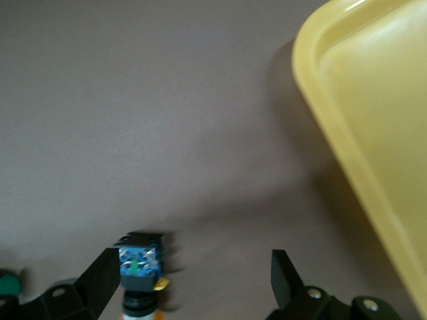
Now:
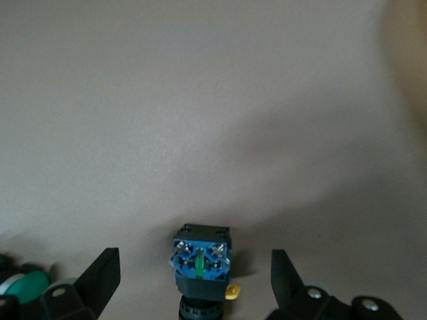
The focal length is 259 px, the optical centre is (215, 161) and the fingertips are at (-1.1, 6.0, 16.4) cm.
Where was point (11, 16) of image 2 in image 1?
out of view
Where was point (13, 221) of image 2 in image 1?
out of view
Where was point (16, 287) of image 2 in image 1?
out of view
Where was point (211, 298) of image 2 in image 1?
[144, 290]
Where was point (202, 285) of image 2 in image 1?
[137, 281]
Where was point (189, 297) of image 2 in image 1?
[128, 289]
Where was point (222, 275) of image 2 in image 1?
[151, 272]
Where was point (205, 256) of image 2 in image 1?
[138, 259]
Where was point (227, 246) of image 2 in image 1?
[156, 250]
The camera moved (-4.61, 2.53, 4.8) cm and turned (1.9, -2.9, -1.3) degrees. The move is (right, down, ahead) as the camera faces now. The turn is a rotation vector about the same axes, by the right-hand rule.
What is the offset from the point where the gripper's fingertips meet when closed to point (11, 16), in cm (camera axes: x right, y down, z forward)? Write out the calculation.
Match in image 1: out of view, so can't triangulate
Estimated depth ≈ 19.3 cm
Right of the camera = (x − centre x) × depth ÷ focal length = (11 − 215) × 19.3 ÷ 259 = -15.2 cm
Down from the camera = (y − centre y) × depth ÷ focal length = (16 − 161) × 19.3 ÷ 259 = -10.8 cm
From the fingertips = (right, down, depth) − fingertips = (-15.2, -10.8, 19.3) − (-1.1, 6.0, 16.4) = (-14.1, -16.8, 2.9) cm
Would the fingertips close on that exact spot? no
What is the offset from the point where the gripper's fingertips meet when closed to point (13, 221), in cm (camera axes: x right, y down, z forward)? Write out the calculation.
Match in image 1: out of view, so can't triangulate
Estimated depth ≈ 20.8 cm
Right of the camera ≈ -16.4 cm
Down from the camera ≈ 4.9 cm
From the fingertips = (right, down, depth) − fingertips = (-16.4, 4.9, 20.8) − (-1.1, 6.0, 16.4) = (-15.3, -1.1, 4.4) cm
Would the fingertips close on that exact spot? no
